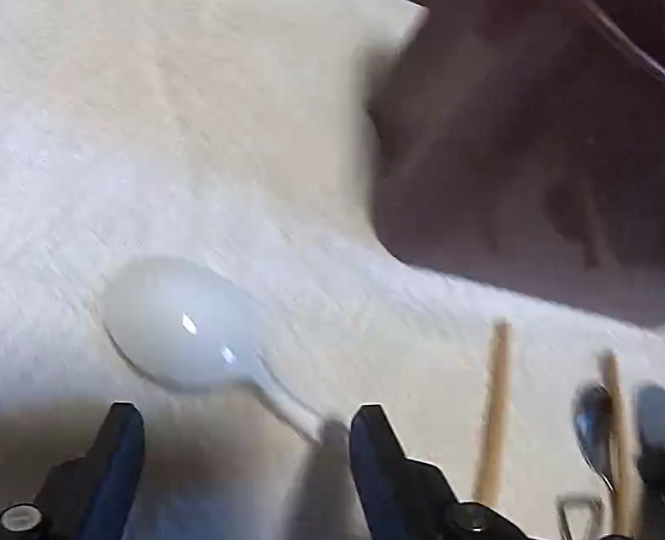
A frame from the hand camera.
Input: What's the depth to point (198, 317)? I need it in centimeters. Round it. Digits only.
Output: 14
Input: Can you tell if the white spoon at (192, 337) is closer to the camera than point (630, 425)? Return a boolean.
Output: True
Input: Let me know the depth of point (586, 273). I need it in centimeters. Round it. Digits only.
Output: 18
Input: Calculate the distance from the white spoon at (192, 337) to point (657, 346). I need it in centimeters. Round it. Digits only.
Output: 22
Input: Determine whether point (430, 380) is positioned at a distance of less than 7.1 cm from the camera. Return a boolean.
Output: False
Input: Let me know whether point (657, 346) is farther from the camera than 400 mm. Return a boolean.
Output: False
